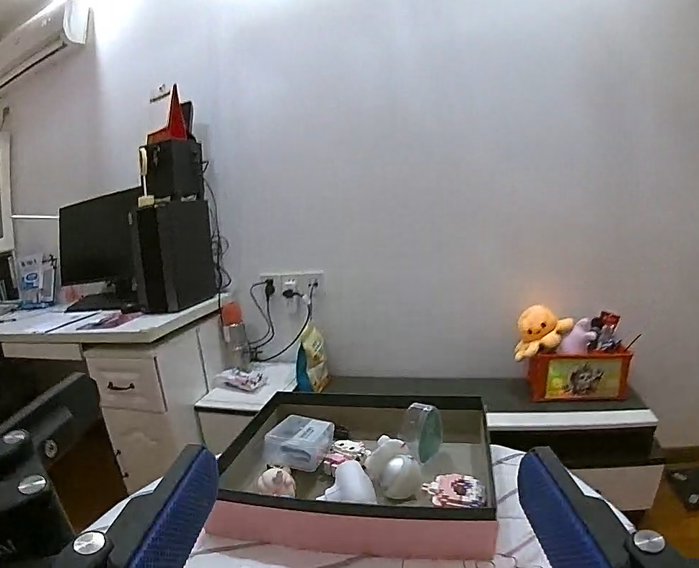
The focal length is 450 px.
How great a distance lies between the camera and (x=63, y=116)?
174.4 centimetres

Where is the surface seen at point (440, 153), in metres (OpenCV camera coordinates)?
(0.293, -0.434, 1.403)

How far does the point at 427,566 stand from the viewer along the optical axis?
31.2cm

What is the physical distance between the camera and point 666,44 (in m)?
1.137

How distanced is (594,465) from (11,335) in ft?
6.657

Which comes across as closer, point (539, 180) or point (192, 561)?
point (192, 561)

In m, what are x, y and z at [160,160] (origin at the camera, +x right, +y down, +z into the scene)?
(-0.619, -0.418, 1.338)

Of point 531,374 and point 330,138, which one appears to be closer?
point 531,374

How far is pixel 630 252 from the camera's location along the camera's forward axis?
51.06 inches

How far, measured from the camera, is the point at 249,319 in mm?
1638

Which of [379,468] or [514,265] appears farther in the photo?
[514,265]

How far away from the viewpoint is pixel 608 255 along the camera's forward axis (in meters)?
1.318

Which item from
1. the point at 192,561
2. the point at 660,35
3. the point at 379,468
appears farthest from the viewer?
the point at 660,35

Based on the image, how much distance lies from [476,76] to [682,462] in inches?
65.59

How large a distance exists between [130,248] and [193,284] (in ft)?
1.122

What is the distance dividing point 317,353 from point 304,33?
115.5 centimetres

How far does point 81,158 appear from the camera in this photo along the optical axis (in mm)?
1743

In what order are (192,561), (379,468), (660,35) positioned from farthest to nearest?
(660,35), (379,468), (192,561)

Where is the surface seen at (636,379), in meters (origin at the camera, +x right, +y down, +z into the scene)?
(1.044, 0.320, 1.348)

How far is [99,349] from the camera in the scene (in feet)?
3.920

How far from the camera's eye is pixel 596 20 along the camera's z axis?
119.5cm

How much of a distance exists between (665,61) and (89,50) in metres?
2.428

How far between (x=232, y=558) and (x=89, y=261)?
1.631 m
